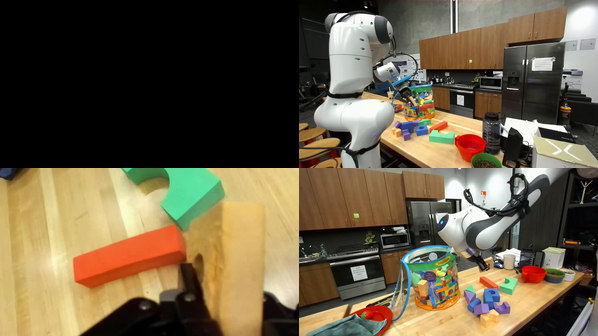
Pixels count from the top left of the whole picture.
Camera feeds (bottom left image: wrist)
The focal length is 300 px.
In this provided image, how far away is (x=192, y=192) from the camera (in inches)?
15.14

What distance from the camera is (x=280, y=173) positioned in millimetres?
383

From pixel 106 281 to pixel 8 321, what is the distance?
0.183 meters

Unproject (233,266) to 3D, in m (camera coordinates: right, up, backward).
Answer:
(0.032, -0.005, -0.115)

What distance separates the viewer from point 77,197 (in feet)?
1.669

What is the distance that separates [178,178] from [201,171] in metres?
0.030

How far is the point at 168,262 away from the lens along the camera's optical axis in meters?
0.394

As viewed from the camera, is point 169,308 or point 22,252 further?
point 22,252

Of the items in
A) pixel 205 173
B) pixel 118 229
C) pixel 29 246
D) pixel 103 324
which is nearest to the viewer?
pixel 103 324

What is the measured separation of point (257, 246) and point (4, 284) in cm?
49.1

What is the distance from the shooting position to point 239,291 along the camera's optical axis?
0.375 ft

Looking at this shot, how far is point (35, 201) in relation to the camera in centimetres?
54.7

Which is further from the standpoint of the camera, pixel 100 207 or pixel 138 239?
pixel 100 207

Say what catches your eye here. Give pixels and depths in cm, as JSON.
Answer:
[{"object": "green arch block", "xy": [187, 176], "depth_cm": 39.4}, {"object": "red bar block", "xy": [130, 255], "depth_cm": 38.9}, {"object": "tan block", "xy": [242, 267], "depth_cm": 11.5}]

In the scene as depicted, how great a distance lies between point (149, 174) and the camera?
1.480 feet

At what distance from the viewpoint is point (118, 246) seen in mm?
400

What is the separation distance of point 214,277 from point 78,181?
44.6cm

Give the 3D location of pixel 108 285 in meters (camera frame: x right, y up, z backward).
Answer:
(-0.058, -0.048, -0.431)
